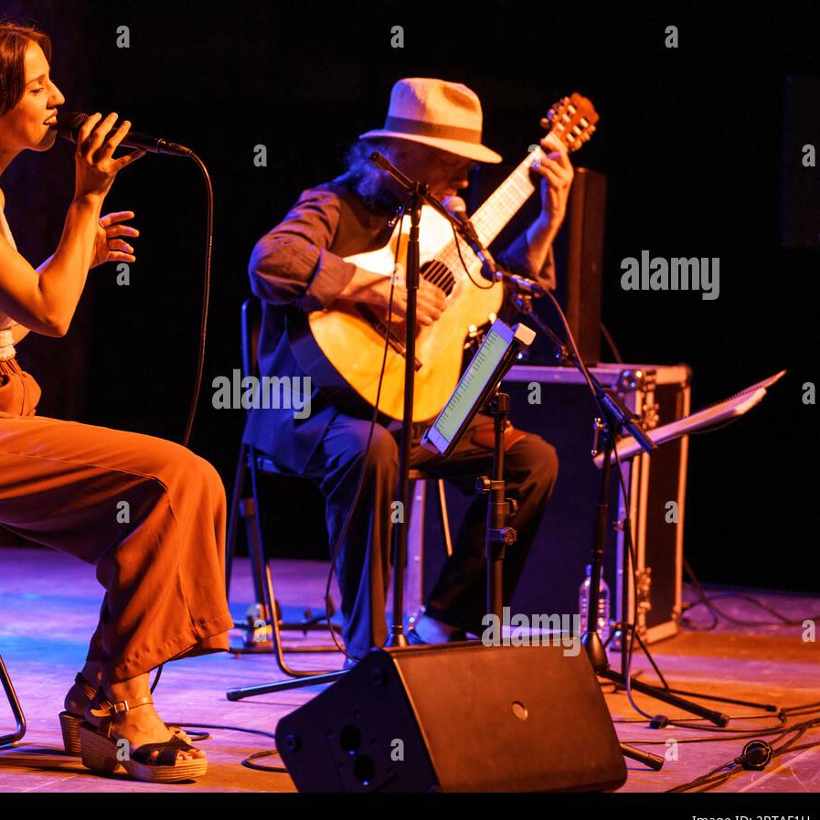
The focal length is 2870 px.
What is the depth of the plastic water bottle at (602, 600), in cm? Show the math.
Edges: (602, 572), (603, 642)
Real size ≈ 20.6 cm
Apparent size = sqrt((603 - 602)^2 + (642 - 572)^2) = 70 px
Depth = focal length * real size / apparent size = 2870 * 20.6 / 70 = 844.6 cm
